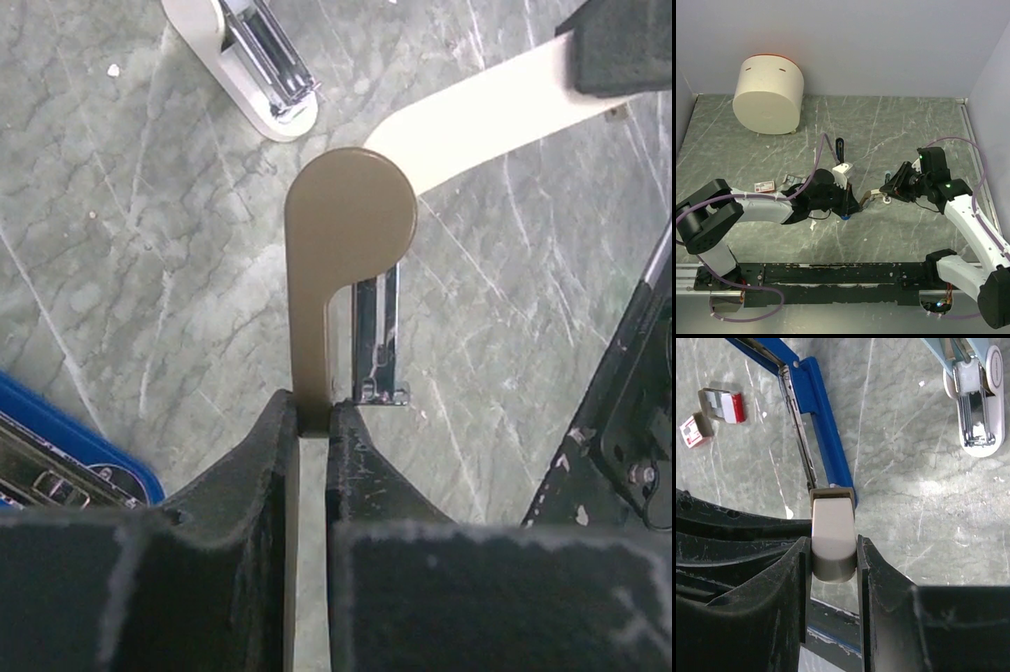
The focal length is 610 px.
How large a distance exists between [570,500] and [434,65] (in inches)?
8.72

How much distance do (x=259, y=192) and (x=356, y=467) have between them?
145 millimetres

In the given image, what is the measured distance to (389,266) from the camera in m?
0.120

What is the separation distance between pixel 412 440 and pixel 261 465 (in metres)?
0.158

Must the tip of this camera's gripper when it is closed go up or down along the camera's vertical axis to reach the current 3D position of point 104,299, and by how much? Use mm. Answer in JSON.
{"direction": "up", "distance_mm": 30}

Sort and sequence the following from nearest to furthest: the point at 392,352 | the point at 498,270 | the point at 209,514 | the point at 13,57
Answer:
the point at 209,514, the point at 392,352, the point at 13,57, the point at 498,270

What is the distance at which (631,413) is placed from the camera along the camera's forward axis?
0.324m

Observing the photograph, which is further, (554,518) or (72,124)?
(554,518)

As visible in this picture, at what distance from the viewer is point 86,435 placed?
0.175m

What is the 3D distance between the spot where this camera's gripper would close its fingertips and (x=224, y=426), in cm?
6.5

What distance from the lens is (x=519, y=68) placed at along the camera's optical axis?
0.109m

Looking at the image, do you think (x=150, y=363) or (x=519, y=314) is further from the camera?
(x=519, y=314)

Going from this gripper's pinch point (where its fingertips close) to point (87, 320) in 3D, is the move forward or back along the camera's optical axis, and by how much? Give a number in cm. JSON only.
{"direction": "forward", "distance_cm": 3.3}

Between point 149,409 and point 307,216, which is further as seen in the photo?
point 149,409

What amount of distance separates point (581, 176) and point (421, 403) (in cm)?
17.4

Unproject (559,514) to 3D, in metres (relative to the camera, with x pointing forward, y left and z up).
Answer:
(0.296, -0.111, -0.089)

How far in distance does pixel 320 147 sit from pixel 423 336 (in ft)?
0.289

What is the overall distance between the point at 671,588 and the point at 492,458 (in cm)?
25.3

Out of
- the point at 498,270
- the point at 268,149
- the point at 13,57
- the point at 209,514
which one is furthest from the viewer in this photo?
the point at 498,270

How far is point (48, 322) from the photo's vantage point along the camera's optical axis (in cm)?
17.6

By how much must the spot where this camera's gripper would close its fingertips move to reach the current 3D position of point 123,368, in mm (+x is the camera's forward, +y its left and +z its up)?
(38, 62, 8)

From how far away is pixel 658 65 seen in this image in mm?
98

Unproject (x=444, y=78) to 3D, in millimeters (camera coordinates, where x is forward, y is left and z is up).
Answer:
(279, -50, 119)

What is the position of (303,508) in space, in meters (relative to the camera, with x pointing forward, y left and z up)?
(0.096, 0.005, -0.028)

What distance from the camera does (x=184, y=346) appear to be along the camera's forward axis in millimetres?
198

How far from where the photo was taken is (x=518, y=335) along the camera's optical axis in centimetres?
29.2

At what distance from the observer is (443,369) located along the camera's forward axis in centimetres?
26.2
